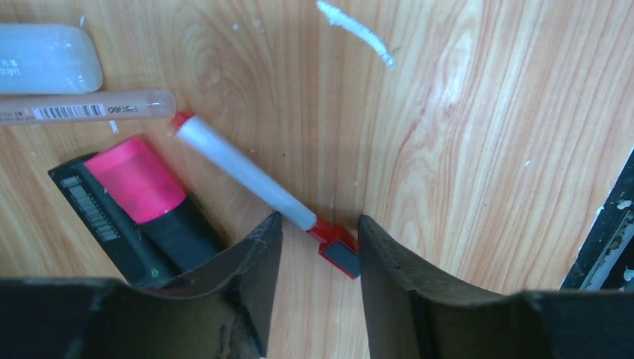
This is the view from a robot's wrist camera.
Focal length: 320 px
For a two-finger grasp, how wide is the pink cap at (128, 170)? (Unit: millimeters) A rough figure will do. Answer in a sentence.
Edge to edge, the pink cap at (128, 170) spans 33 millimetres.

